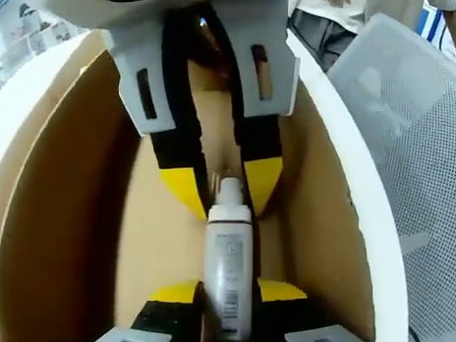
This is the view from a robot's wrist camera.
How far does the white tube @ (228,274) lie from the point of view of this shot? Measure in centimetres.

10.4 centimetres from the camera.

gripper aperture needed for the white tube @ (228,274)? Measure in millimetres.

Approximately 28 millimetres.

